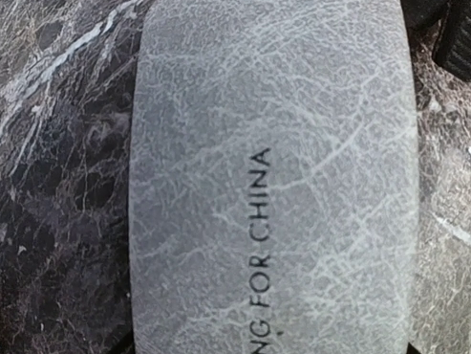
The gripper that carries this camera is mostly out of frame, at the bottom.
Operator: Am I, at my fingertips, closer than 10 cm to the grey case at x=273, y=161?
A. Yes B. No
Robot: A
